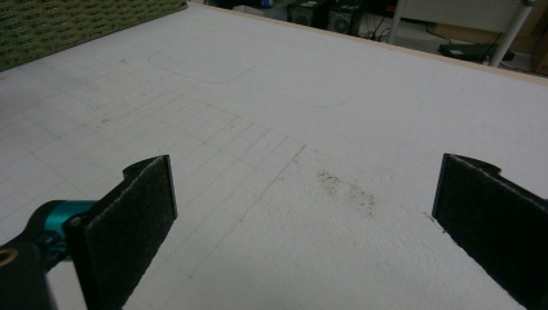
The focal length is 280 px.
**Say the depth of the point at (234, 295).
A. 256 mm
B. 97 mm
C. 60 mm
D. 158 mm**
D.

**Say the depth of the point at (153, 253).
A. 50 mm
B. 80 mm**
B.

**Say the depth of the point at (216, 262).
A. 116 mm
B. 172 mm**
B.

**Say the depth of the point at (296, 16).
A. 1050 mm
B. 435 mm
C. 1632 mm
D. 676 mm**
C.

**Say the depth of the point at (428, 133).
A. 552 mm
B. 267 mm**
B.

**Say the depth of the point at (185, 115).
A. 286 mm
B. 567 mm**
A.

